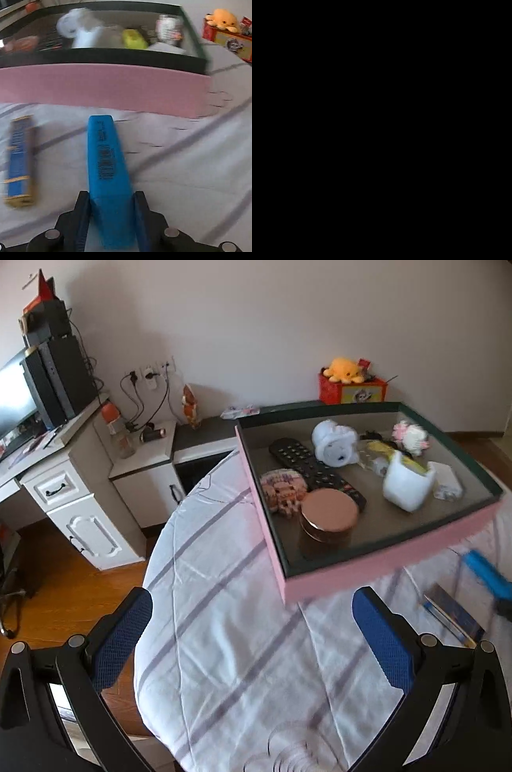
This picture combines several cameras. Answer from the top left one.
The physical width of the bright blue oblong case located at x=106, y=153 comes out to 0.024m.
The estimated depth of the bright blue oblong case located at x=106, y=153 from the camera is 0.129m.
